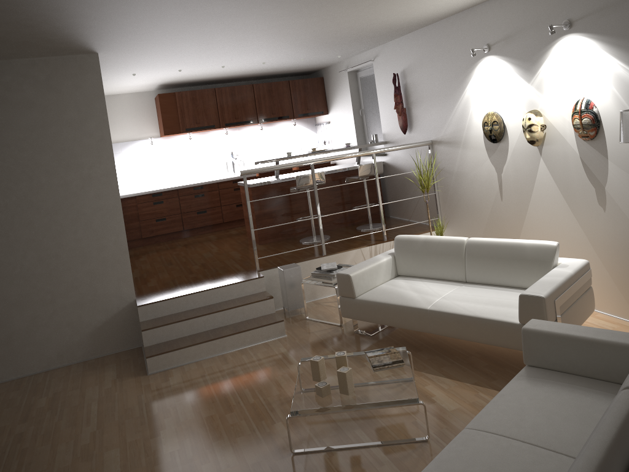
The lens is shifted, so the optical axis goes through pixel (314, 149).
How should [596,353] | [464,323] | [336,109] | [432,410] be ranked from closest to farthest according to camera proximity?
[596,353] → [432,410] → [464,323] → [336,109]

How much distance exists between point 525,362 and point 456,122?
3.29 m

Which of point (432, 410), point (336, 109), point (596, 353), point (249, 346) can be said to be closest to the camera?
point (596, 353)

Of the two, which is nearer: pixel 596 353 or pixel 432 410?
pixel 596 353

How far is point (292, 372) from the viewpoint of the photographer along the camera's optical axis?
4.12 meters

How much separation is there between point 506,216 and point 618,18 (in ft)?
7.10

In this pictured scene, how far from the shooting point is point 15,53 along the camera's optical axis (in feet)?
14.9

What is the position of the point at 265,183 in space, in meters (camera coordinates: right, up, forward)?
(-0.63, -0.43, 6.91)

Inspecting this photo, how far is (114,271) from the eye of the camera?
5.06 metres

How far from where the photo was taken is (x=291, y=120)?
9.51 meters

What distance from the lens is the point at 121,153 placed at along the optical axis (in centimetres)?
849

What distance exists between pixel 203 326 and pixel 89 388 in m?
1.02

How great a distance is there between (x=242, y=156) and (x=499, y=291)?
581 centimetres

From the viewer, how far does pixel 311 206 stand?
22.0 ft

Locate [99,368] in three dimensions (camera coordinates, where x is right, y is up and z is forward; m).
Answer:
(-1.88, -1.92, 4.72)

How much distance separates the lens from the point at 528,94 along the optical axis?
4.82 meters

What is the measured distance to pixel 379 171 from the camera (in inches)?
270

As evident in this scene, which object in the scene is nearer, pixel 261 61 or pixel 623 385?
pixel 623 385

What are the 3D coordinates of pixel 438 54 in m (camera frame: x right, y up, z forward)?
(1.38, 1.06, 5.98)

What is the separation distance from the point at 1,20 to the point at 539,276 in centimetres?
415

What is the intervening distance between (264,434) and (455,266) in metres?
2.05

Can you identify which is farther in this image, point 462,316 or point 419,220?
point 419,220

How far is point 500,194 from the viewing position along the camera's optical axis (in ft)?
17.6
